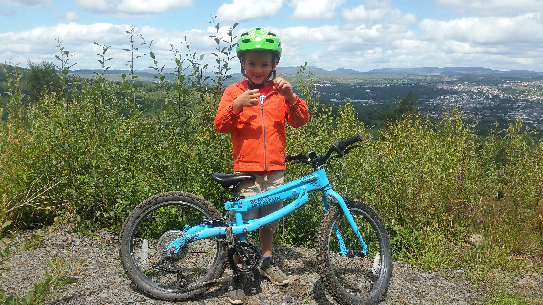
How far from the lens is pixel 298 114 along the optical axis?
10.3 ft

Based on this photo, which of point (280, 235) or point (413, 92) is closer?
point (280, 235)

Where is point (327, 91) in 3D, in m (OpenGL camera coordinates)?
(3.29, 3.58, -19.43)

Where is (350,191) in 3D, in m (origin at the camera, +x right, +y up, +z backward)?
(1.00, -0.49, -4.18)

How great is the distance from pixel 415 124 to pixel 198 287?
6954mm

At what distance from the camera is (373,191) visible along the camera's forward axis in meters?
4.27

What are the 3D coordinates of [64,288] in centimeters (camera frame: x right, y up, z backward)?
(-178, -117, -285)

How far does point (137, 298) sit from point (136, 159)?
67.0 inches

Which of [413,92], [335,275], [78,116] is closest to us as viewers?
[335,275]

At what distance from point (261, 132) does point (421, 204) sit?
2.40m

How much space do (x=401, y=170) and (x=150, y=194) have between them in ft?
10.2

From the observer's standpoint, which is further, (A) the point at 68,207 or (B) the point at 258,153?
(A) the point at 68,207

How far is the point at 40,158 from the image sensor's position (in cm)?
413

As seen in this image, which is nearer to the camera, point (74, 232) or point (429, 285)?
point (429, 285)

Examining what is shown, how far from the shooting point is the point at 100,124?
14.0 feet

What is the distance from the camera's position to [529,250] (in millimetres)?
4030

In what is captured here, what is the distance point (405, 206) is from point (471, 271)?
0.99 m

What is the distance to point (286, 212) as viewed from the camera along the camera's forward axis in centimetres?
294

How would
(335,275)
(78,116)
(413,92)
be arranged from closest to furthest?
(335,275)
(78,116)
(413,92)

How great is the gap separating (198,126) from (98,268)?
1828 millimetres

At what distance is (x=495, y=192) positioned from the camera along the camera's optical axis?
449cm

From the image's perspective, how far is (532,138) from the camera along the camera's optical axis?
5.07 m

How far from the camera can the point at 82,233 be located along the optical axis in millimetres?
3980
